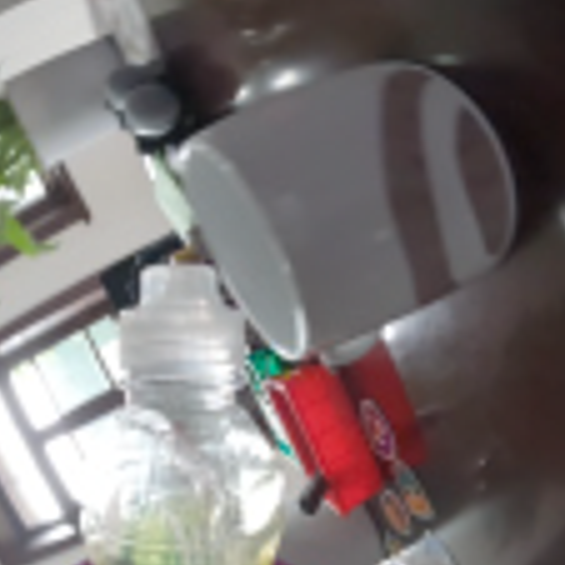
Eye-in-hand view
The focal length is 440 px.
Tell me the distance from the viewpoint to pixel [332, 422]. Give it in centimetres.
It's roughly 37.8 centimetres from the lens.
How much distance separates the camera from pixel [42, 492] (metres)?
It's roughly 3.113 metres from the lens.
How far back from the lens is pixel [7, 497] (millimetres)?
Close to 2971 millimetres.
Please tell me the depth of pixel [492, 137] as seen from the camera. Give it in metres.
About 0.131 metres from the camera.
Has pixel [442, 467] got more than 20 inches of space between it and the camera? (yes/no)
no
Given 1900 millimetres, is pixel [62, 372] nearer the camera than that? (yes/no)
no
